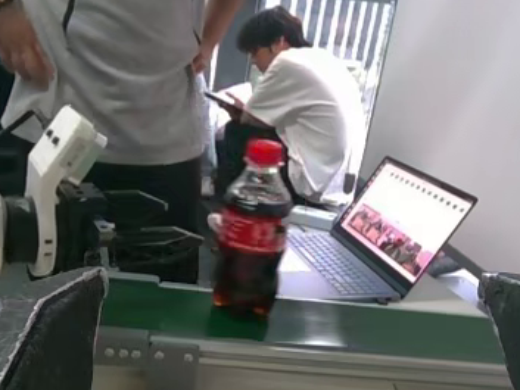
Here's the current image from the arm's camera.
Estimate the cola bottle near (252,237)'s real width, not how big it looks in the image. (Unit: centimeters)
6 centimeters

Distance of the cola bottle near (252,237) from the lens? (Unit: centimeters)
51 centimeters

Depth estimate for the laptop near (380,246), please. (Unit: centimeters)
125 centimeters

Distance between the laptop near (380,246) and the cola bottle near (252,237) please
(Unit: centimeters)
80 centimeters

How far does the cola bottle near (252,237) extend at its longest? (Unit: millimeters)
162 millimeters

